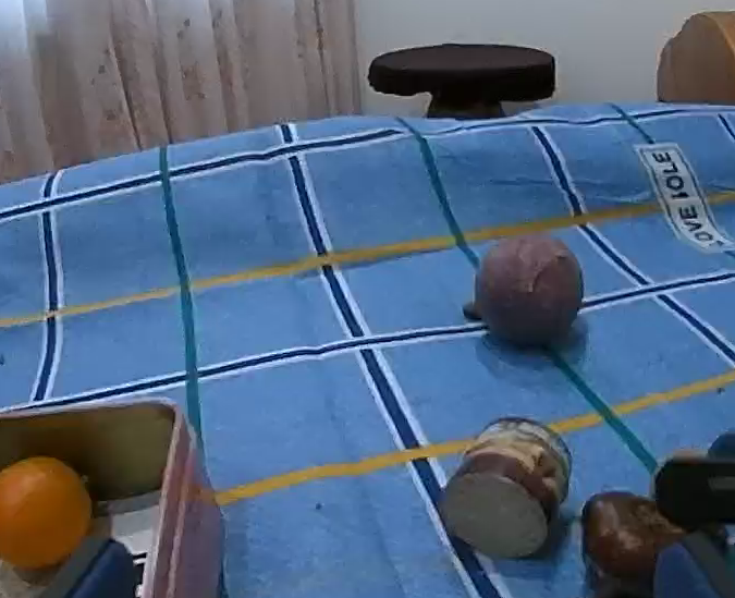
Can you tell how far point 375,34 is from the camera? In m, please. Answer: 2.463 metres
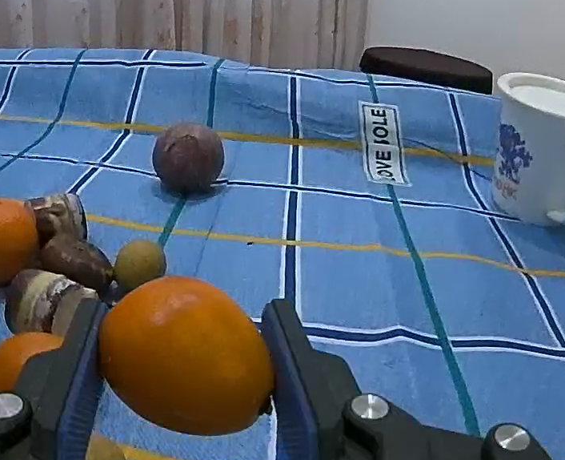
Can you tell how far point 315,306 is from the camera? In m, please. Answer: 0.243 metres
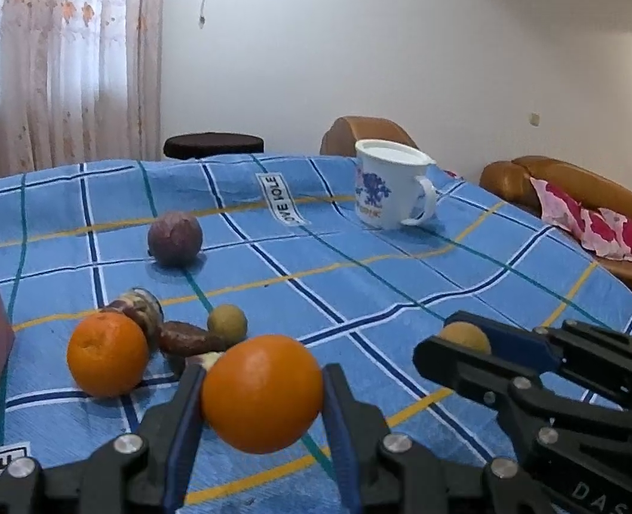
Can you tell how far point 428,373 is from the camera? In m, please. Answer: 0.140 metres
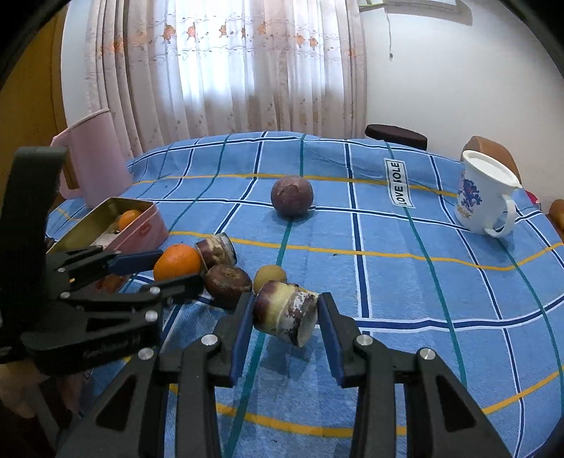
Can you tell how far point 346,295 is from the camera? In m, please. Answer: 0.166 metres
